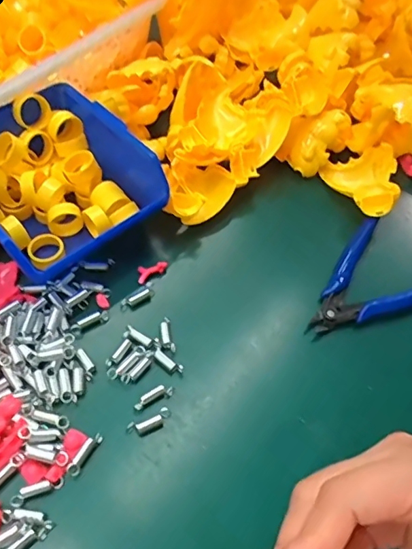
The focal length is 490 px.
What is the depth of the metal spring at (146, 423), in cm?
28.8
